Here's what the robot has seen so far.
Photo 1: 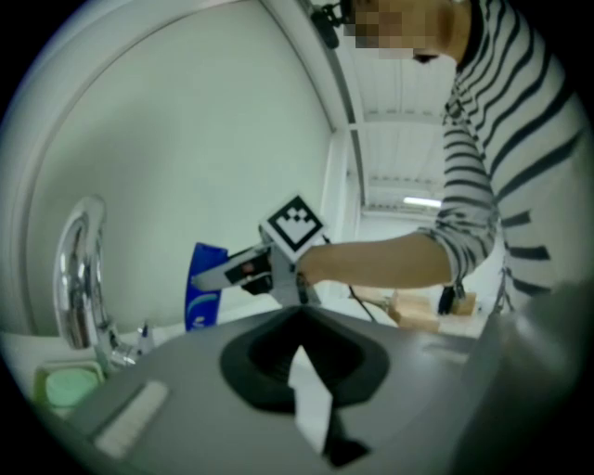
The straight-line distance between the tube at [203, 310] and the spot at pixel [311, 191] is 41.0 inches.
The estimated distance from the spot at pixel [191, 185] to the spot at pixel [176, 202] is 2.7 inches.
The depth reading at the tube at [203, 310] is 6.6 inches.
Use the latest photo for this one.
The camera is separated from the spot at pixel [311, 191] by 42.0 inches.
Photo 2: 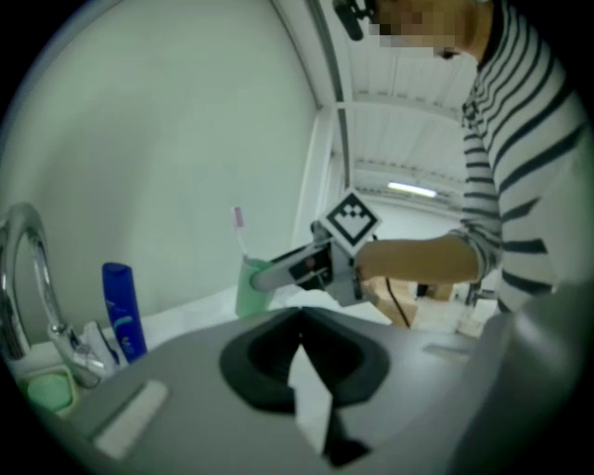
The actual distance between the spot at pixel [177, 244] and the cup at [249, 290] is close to 14.0 inches.
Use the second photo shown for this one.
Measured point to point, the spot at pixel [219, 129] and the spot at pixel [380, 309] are 86.1 inches apart.
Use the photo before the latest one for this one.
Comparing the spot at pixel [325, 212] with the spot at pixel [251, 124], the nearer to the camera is the spot at pixel [251, 124].
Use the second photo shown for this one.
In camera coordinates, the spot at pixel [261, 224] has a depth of 30.4 inches.
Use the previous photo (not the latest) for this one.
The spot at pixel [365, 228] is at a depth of 140.4 inches.
